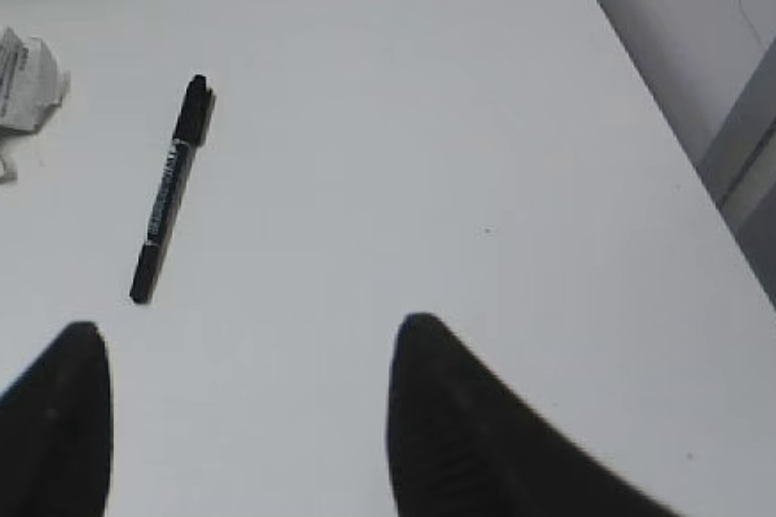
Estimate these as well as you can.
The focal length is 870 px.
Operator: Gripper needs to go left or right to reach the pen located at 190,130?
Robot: To grasp the pen located at 190,130, the jaws have to slide left.
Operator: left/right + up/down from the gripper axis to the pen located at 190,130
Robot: To center the pen located at 190,130 on the tool axis, the gripper moves 0.026 m to the left and 0.072 m down.
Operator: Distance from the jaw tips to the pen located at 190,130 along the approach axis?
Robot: Projected onto the approach axis, the distance from the fingertips to the pen located at 190,130 comes to 0.310 m.
